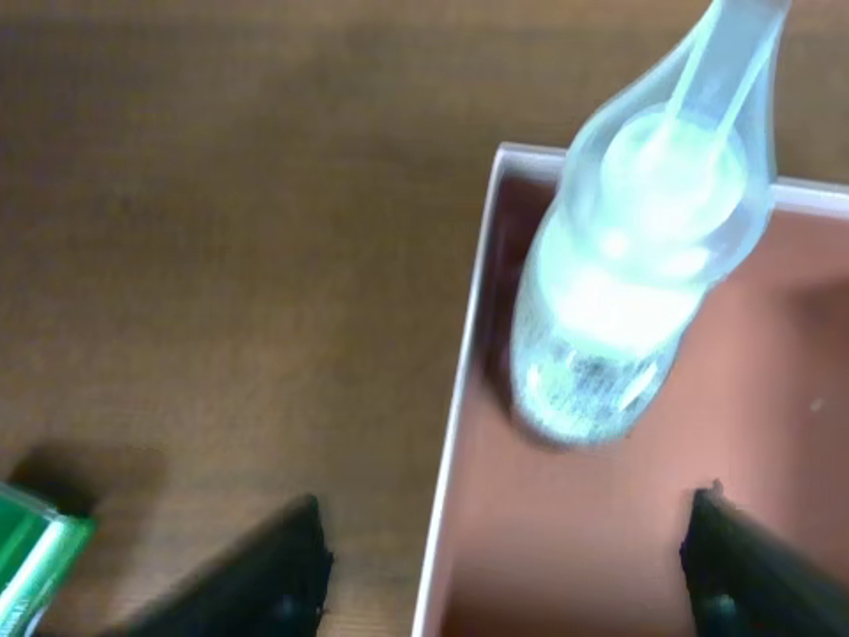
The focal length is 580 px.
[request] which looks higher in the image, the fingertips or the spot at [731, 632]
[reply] The fingertips.
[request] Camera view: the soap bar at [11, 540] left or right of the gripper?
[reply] Left.
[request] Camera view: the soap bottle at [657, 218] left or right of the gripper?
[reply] Right.
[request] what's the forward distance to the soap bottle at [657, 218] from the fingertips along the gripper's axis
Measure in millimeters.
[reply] About 25 millimeters.
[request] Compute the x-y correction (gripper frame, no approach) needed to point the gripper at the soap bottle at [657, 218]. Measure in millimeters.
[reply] Right: 26 millimeters / up: 45 millimeters.
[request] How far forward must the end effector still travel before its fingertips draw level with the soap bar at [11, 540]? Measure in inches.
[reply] About 3.1 inches.
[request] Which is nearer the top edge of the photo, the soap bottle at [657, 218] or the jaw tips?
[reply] The soap bottle at [657, 218].
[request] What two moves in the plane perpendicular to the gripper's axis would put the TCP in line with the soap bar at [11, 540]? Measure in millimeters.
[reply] Left: 182 millimeters / down: 92 millimeters.
